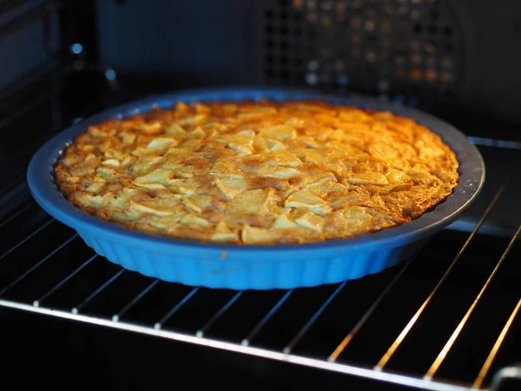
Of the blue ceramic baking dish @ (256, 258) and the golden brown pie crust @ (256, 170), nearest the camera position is the blue ceramic baking dish.
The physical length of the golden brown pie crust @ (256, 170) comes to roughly 266 millimetres.
